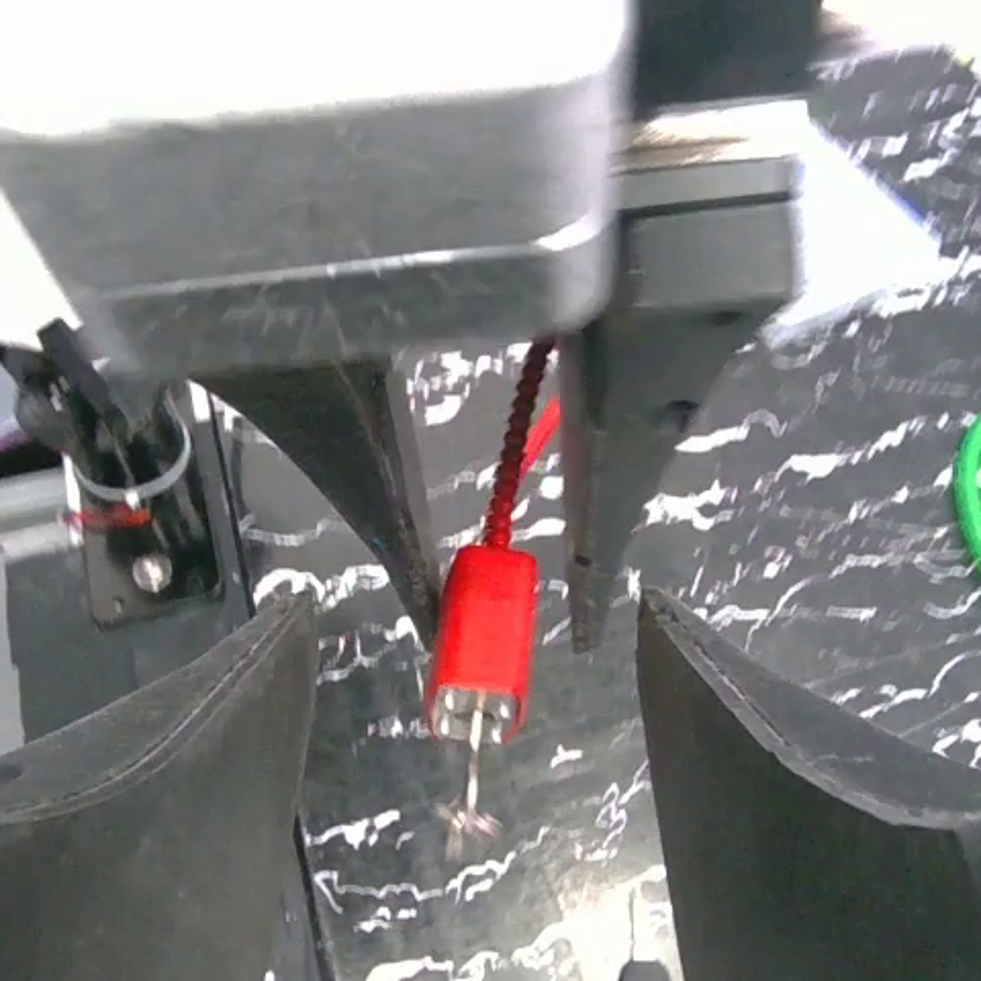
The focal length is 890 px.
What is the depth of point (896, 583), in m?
0.505
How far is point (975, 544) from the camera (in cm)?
51.3
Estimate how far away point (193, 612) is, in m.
0.477
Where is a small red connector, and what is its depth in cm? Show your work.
Pixel: (483, 652)
Endpoints: (472, 741), (494, 546)
Apparent size = √((494 − 472)² + (741 − 546)²) = 196 px
Actual size ≈ 3.8 cm
Distance = focal length × actual size / apparent size = 890 × 3.8 / 196 = 17.3 cm
